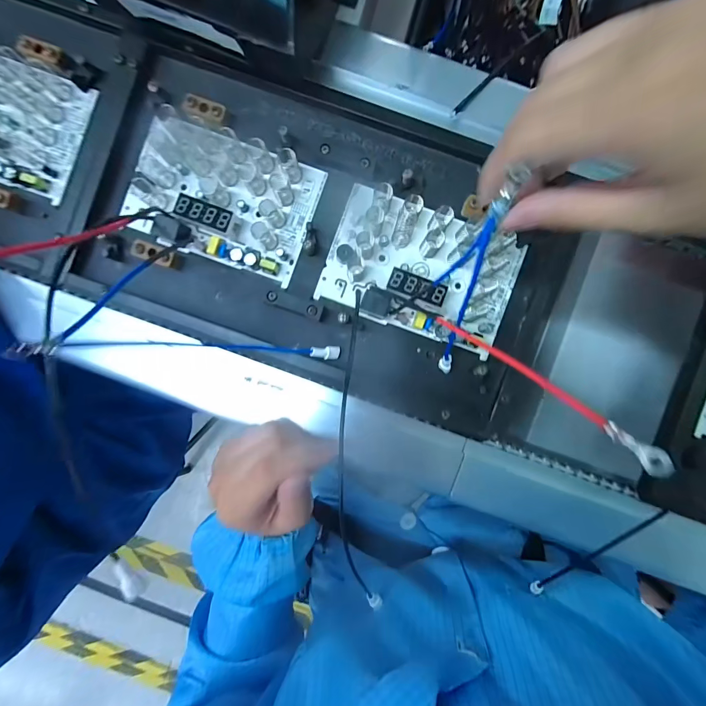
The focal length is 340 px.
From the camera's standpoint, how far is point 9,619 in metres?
0.38

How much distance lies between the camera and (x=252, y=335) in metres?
0.26

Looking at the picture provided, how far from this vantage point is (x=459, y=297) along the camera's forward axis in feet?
0.84

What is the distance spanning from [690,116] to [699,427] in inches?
10.11

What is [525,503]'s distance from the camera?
0.25 metres

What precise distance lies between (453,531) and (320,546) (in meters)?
0.17

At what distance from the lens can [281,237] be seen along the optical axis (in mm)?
256

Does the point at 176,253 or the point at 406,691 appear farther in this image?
the point at 176,253

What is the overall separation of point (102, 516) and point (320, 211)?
46.8 cm

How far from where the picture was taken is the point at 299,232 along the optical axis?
0.26 metres

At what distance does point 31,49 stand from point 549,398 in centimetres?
52.3

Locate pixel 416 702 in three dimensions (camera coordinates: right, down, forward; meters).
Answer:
(0.029, 0.158, 0.155)

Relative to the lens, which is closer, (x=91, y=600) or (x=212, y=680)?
(x=212, y=680)

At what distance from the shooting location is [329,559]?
0.42 m

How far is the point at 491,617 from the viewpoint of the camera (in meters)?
0.22

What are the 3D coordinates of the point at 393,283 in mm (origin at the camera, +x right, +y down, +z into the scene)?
(28, -48, 235)

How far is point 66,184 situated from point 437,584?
0.41 metres

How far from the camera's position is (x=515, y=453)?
0.850ft

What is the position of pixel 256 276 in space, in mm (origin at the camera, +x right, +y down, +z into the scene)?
(-72, -57, 256)

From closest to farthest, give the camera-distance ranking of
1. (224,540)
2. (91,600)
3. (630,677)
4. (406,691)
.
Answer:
(406,691) < (630,677) < (224,540) < (91,600)

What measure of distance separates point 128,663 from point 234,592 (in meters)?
1.19

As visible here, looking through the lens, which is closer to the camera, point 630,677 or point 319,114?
point 630,677

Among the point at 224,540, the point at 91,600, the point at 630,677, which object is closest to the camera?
the point at 630,677
